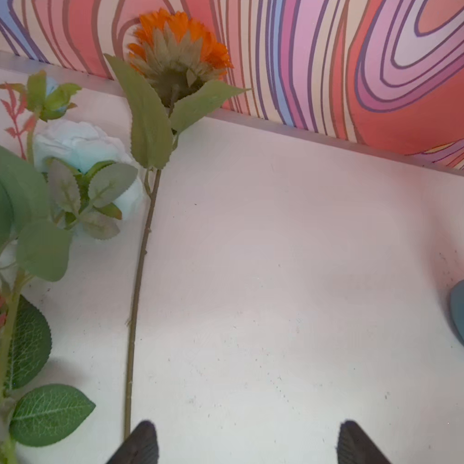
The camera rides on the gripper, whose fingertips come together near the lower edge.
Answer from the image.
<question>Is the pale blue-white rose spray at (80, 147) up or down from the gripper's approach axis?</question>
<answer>Up.</answer>
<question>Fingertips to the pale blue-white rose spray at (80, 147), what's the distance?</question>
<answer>198 millimeters.</answer>
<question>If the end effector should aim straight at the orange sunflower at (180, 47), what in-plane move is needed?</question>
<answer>58 millimeters to the left, then 130 millimeters up.</answer>
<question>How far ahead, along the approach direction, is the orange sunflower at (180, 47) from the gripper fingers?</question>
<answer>282 millimeters.</answer>
